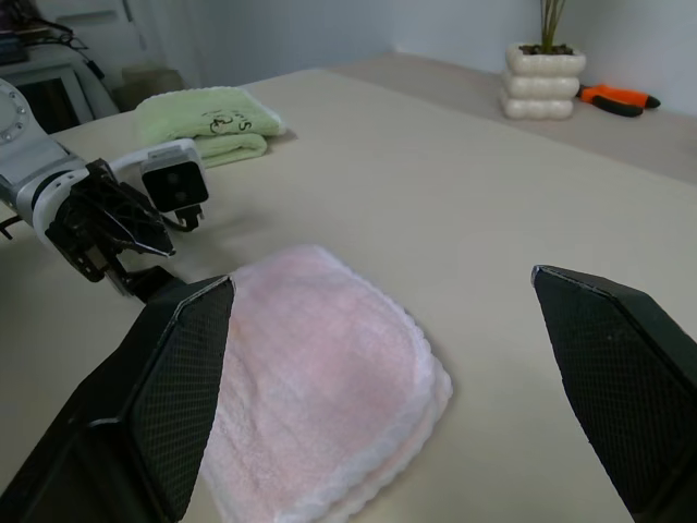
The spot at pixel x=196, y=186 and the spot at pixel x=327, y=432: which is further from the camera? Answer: The spot at pixel x=196, y=186.
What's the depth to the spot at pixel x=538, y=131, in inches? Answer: 21in.
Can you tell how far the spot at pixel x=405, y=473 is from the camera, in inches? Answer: 8in.
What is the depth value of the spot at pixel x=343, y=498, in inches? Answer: 8in.
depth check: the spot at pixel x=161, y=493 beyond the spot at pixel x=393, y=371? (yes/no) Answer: No.
